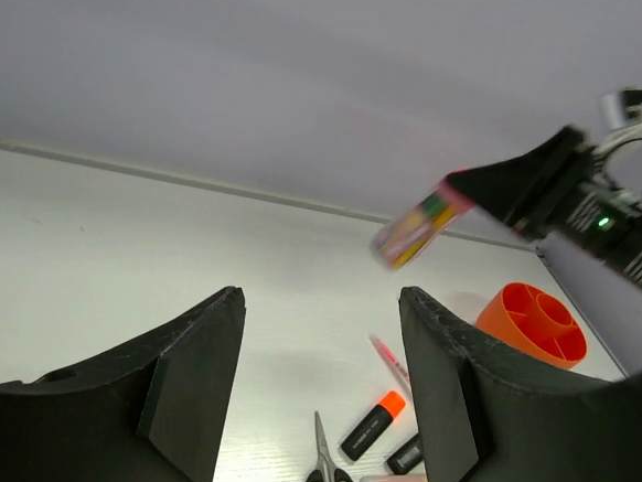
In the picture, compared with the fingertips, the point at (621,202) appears higher.
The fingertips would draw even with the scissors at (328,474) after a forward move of 15 mm.
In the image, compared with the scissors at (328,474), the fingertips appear higher.
